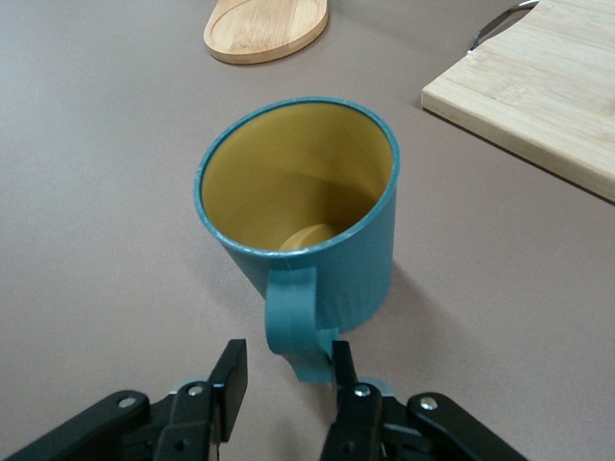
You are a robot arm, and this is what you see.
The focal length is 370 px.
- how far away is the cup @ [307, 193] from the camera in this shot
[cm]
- 20.6 cm
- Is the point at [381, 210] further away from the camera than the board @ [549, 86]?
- No
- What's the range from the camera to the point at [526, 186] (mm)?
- 237 mm
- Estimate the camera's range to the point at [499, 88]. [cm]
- 26.7 cm
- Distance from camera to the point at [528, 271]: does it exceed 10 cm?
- Yes
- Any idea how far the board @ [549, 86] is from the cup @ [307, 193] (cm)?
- 19.5 cm
